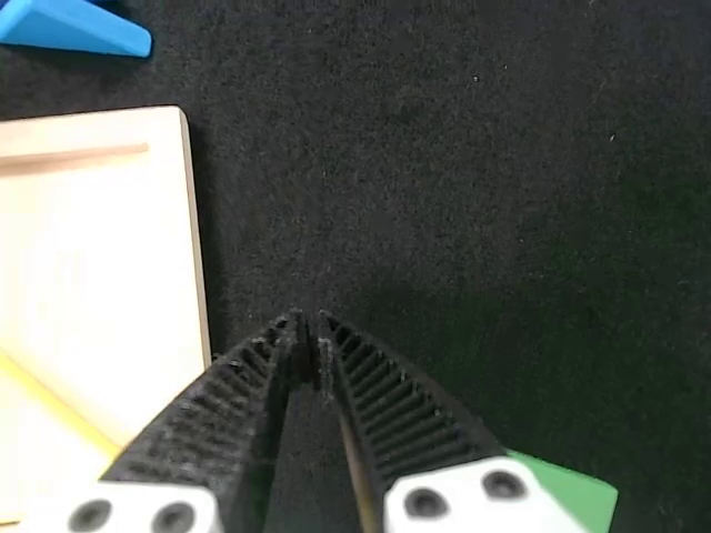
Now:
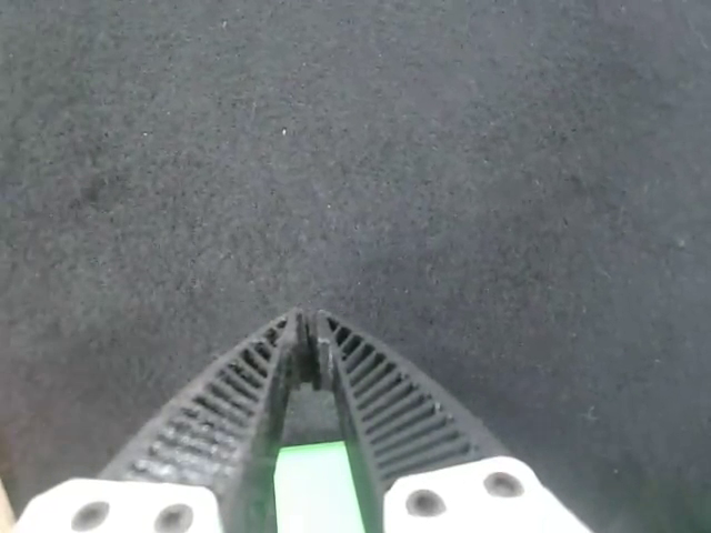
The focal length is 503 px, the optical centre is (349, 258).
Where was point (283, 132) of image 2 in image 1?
[610, 135]
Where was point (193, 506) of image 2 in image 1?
on the gripper
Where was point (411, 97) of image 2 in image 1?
out of view
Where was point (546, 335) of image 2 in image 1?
out of view
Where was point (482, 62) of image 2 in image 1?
out of view
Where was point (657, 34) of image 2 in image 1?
out of view
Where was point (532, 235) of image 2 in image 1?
out of view
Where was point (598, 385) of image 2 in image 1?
out of view
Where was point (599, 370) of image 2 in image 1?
out of view
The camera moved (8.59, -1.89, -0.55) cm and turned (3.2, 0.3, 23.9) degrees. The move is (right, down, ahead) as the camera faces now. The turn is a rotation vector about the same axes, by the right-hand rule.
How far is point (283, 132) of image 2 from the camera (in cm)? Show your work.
Same point in image 1: (610, 135)
Lens distortion: small
Corrected for the turn = (610, 135) rotated by (-3.2, -0.3, -23.9) degrees = (537, 72)
Disparity in x = 537 - 283 = 254 px
Pixels from centre = 537 - 349 = 188 px
Depth = (focal length · move right - pixels from centre · move ahead) / disparity = (503 · 8.59 - 188 · (-0.55)) / 254 = (4320.77 - (-103.4)) / 254 = 4424.17 / 254 = 17.4 cm
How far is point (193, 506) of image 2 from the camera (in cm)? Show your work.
Same point in image 1: it moves with the camera, so can't triangulate
Estimated depth ≈ 7.2 cm
